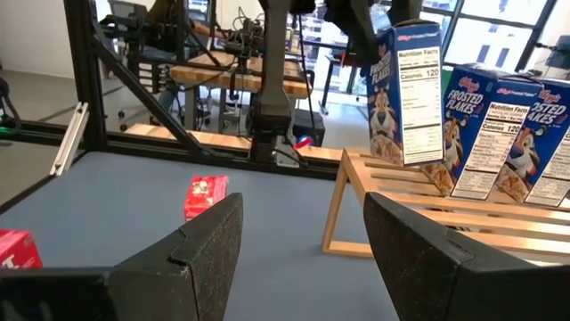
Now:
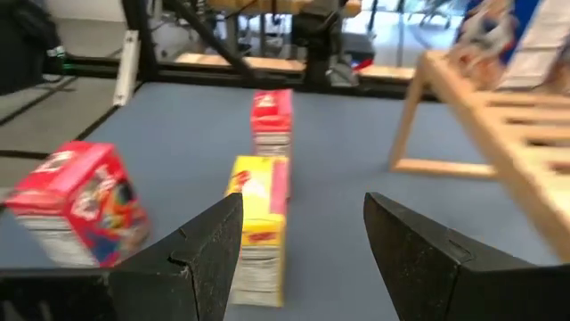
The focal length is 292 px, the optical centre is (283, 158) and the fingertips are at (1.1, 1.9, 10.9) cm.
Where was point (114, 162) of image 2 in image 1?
[27, 249]
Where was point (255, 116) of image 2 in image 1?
[188, 203]
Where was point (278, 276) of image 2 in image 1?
out of view
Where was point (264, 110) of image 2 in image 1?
[198, 197]
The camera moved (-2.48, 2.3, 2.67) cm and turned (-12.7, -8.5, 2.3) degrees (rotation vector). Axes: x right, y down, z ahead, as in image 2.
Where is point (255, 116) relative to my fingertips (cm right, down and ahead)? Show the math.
In image 1: (188, 203)
Lens distortion: small
Corrected for the turn = (188, 203) rotated by (12.7, 8.5, -2.3) degrees = (235, 140)
Shift in y = 140 - 116 = 24 px
Pixels from centre = 140 - 158 = -18 px
Depth = (focal length * move down - pixels from centre * move ahead) / shift = (292 * 2.3 - (-18) * 2.67) / 24 = (671.6 - (-48.06)) / 24 = 719.66 / 24 = 30.0 cm
Right of the camera = (x - centre x) * depth / focal length = (255 - 283) * 30.0 / 292 = -2.9 cm
Down from the camera = (y - centre y) * depth / focal length = (116 - 158) * 30.0 / 292 = -4.3 cm
From the fingertips = (right, down, depth) - fingertips = (-2.9, -4.3, 30.0) - (1.1, 1.9, 10.9) = (-4.0, -6.2, 19.1) cm
Between the fingers? no
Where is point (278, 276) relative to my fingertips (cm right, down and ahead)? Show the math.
In image 1: out of view, so can't triangulate
Estimated depth ≈ 23.0 cm
Right of the camera = (x - centre x) * depth / focal length = (278 - 283) * 23.0 / 292 = -0.4 cm
Down from the camera = (y - centre y) * depth / focal length = (276 - 158) * 23.0 / 292 = 9.3 cm
From the fingertips = (right, down, depth) - fingertips = (-0.4, 9.3, 23.0) - (1.1, 1.9, 10.9) = (-1.5, 7.4, 12.1) cm
Between the fingers? no
